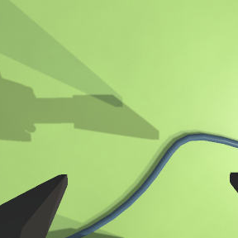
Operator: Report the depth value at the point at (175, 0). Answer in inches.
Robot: roughly 5.1 inches
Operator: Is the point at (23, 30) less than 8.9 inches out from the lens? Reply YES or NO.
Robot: YES
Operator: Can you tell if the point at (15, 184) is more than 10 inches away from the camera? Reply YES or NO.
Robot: NO
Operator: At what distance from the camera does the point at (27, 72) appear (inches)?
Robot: roughly 5.5 inches
